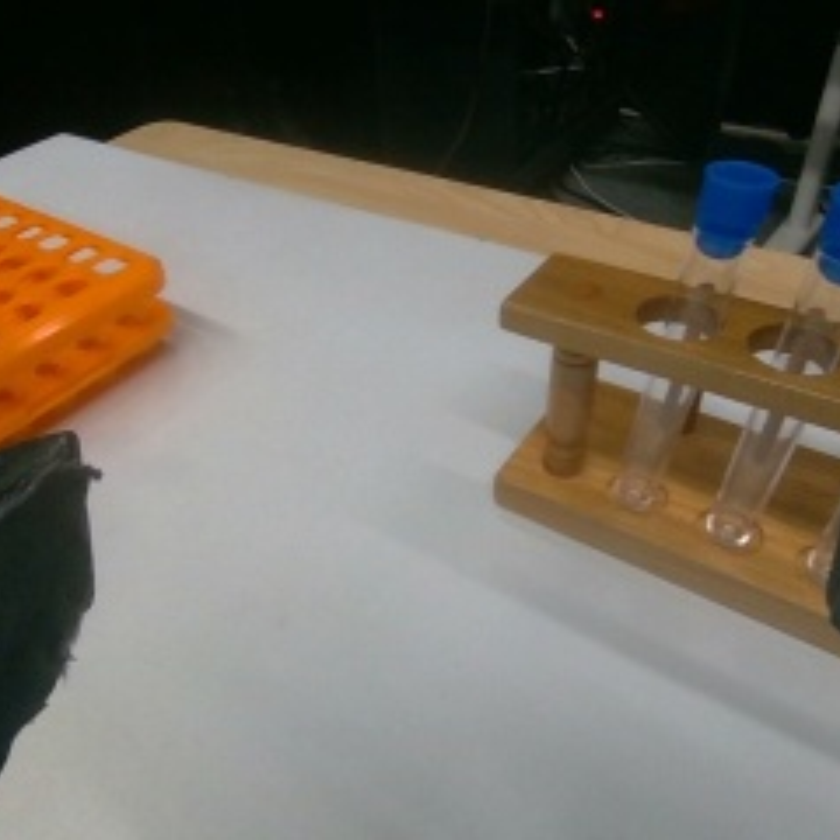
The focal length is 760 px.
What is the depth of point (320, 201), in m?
0.477
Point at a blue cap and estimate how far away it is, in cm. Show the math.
Pixel: (740, 183)
Endpoints: (713, 252), (746, 164)
Apparent size = sqrt((746 - 713)^2 + (252 - 164)^2) = 94 px
Real size ≈ 2.1 cm
Depth = focal length * real size / apparent size = 760 * 2.1 / 94 = 17.0 cm
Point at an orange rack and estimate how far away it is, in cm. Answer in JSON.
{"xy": [29, 299], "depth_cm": 32.3}
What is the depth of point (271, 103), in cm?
158.1
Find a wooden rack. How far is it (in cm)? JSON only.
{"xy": [575, 306], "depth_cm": 21.3}
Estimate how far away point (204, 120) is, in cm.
158.1
